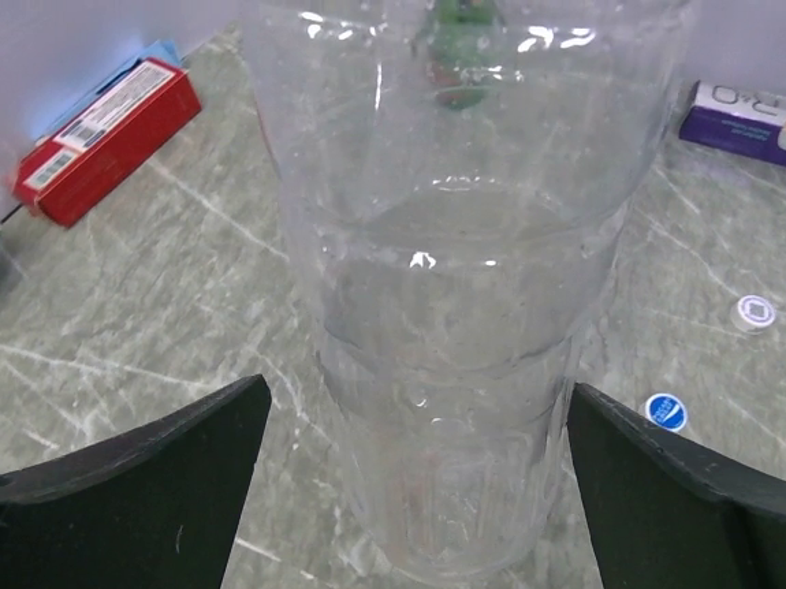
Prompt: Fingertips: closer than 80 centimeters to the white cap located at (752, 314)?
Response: yes

